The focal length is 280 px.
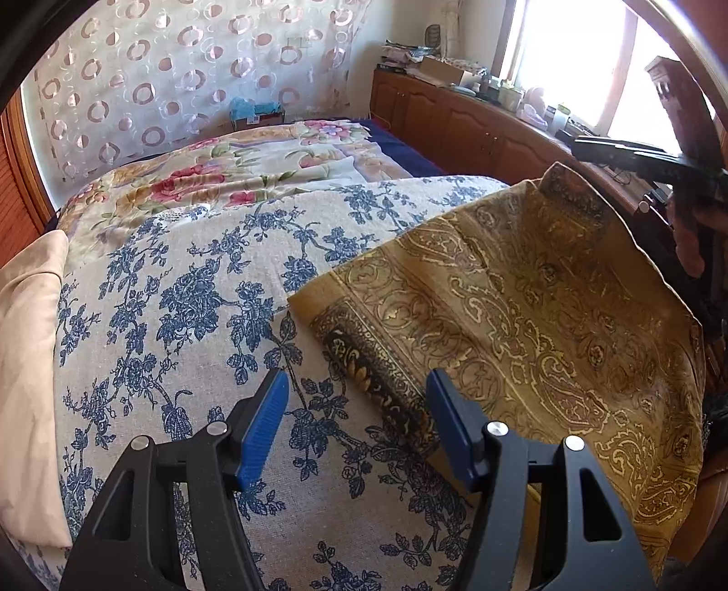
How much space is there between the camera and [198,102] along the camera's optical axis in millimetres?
1162

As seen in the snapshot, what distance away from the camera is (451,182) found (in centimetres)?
30.1

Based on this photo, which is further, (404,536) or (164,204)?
(164,204)

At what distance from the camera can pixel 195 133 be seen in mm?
1307

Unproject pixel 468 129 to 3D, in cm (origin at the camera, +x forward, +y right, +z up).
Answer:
(119.1, 59.3, 93.5)

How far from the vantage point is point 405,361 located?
0.132 metres

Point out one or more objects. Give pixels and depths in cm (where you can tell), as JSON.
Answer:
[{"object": "mustard-gold patterned cloth", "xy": [523, 318]}, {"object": "wooden cabinet", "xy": [478, 132], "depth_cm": 114.9}, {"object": "cream pillow", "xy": [27, 364]}, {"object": "pink-flowered quilt", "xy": [237, 168], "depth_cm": 78.6}, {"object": "blue-flowered bedspread", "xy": [191, 309], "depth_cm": 16.2}]

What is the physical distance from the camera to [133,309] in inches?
6.11

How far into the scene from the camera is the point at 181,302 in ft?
0.537

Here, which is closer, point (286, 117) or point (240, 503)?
point (240, 503)

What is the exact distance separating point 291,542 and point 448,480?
7.9cm

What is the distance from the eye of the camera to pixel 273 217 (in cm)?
22.6

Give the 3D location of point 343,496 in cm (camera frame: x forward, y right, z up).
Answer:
(10.9, -0.6, -8.9)

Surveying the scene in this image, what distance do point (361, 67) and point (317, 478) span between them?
7.436ft

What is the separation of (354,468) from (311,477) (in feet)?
0.069

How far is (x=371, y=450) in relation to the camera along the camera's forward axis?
4.84 inches

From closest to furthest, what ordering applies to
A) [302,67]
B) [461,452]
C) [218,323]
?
[461,452], [218,323], [302,67]

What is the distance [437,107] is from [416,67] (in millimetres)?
369
